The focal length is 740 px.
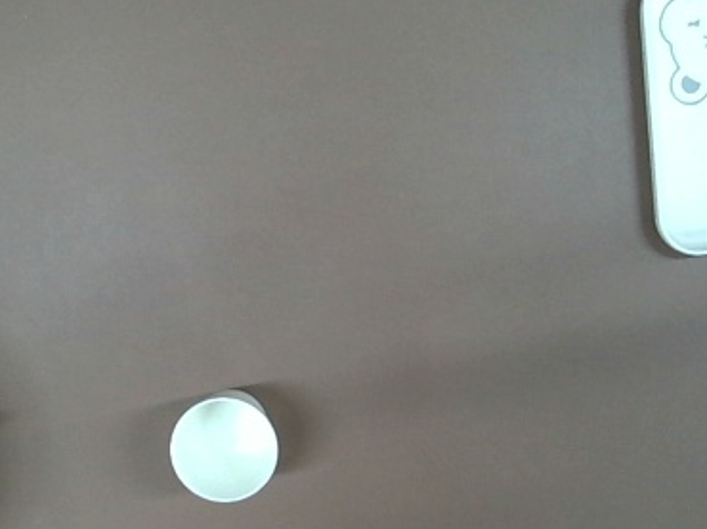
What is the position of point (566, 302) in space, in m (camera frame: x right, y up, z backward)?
(0.169, -0.032, -0.618)

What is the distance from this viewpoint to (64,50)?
57.4 centimetres

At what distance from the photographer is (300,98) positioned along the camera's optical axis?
594 millimetres

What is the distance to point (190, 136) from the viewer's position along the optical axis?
58.6cm

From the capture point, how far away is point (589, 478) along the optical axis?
24.56 inches

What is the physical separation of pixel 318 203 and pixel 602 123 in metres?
0.230

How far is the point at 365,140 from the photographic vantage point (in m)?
0.599

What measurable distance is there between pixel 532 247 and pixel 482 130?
0.328ft

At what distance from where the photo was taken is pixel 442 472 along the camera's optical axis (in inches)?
24.10

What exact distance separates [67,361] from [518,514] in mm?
395

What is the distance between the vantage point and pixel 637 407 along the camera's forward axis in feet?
2.054

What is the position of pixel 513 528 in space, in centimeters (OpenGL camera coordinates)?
(13.3, -22.1, -61.9)

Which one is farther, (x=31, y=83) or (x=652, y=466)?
(x=652, y=466)

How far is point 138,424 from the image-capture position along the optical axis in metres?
0.588

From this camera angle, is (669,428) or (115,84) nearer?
(115,84)

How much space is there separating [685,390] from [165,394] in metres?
0.425

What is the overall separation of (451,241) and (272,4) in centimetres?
23.1

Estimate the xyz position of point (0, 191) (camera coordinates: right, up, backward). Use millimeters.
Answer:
(-282, 59, -572)

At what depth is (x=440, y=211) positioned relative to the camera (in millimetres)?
606

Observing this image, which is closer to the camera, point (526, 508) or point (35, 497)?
point (35, 497)

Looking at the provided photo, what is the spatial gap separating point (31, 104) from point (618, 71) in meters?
0.459
